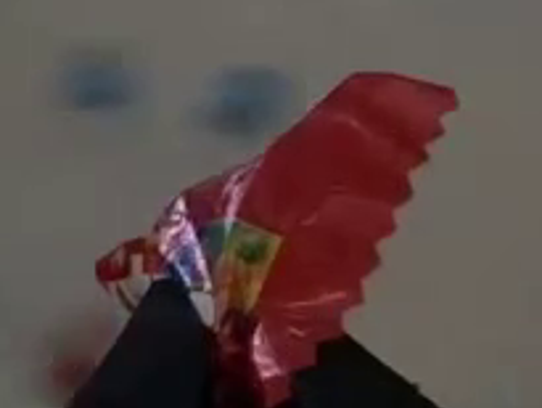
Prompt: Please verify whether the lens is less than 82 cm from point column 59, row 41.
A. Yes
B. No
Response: A

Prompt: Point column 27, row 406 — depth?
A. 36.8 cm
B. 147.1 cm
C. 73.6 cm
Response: A

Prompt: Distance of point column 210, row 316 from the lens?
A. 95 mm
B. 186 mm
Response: A

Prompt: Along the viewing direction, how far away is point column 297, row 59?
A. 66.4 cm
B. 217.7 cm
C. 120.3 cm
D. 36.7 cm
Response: D

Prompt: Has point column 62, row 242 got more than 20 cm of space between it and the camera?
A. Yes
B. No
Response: A

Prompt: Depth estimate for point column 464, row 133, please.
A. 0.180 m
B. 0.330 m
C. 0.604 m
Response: B

